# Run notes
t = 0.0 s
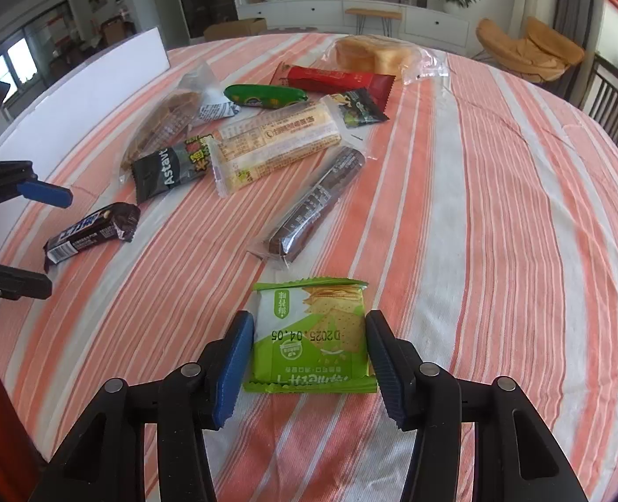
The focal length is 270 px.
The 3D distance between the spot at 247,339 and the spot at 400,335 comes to 7.1 cm.
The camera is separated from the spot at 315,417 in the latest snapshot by 10.3 cm.
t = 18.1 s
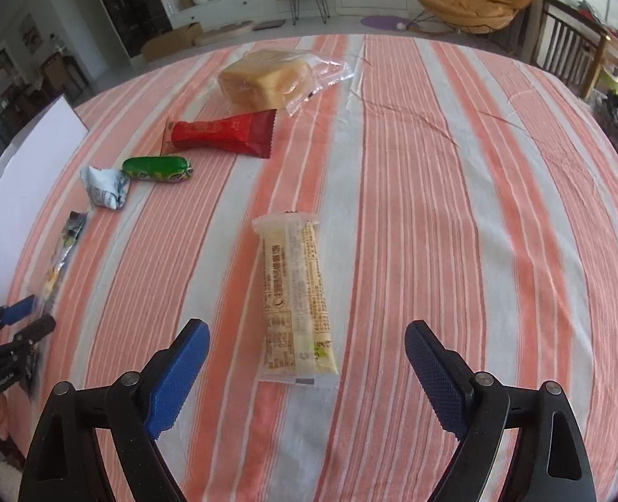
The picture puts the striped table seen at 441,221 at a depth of 16.5 cm.
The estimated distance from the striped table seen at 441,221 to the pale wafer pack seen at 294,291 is 10.7 cm.
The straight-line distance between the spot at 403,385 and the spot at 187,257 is 16.2 cm.
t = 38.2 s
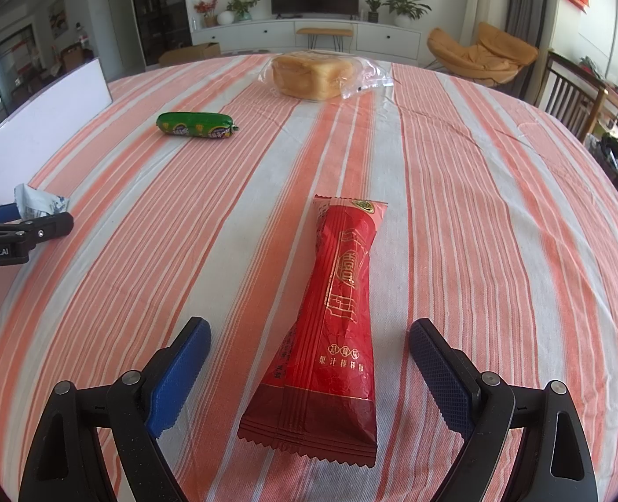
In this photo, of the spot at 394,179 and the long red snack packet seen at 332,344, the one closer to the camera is the long red snack packet seen at 332,344.
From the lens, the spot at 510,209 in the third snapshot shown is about 16.4 cm away.
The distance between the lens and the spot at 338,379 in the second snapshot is 13.2 cm.
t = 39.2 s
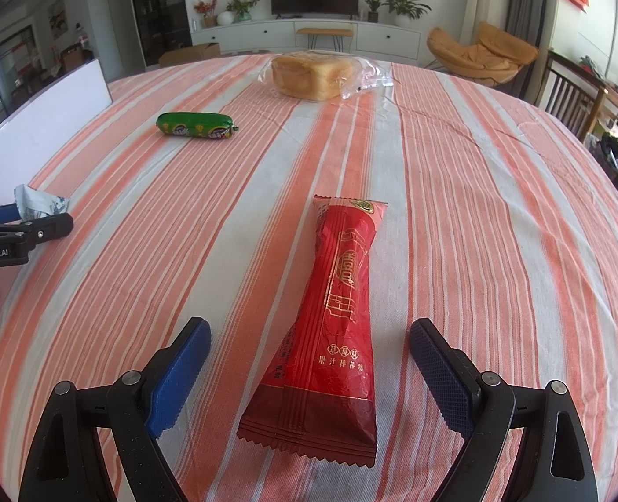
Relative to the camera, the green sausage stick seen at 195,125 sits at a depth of 20.9 cm.
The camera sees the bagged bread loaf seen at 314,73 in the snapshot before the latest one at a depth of 23.3 cm.
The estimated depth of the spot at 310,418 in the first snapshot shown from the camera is 10.2 cm.
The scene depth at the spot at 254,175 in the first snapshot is 17.8 cm.
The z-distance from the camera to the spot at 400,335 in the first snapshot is 12.1 cm.
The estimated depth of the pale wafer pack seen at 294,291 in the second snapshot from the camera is 14.5 cm.
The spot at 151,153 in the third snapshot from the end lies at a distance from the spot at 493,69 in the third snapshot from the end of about 48.2 cm.
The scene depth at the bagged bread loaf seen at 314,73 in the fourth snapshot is 23.3 cm.
